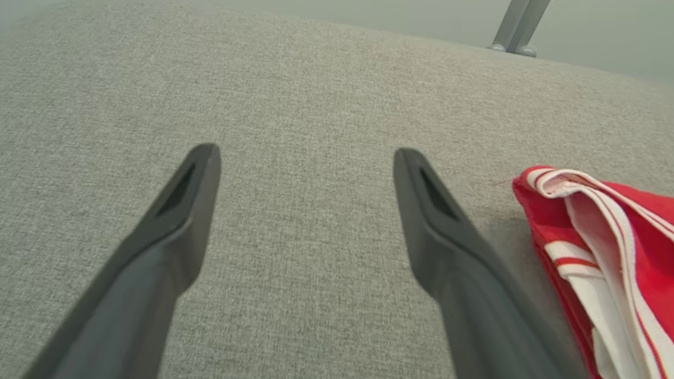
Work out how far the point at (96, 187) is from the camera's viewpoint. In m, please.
0.22
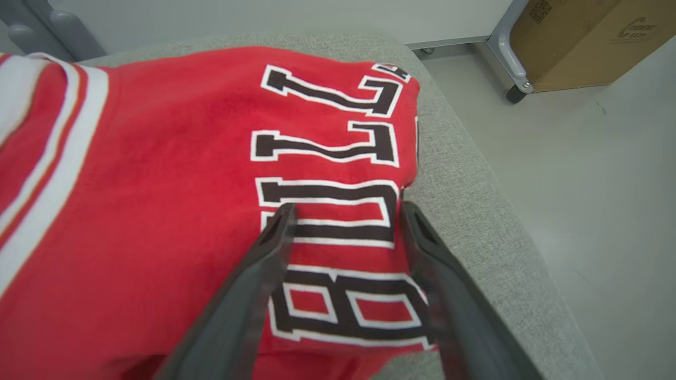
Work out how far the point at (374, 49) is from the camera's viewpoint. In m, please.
0.23
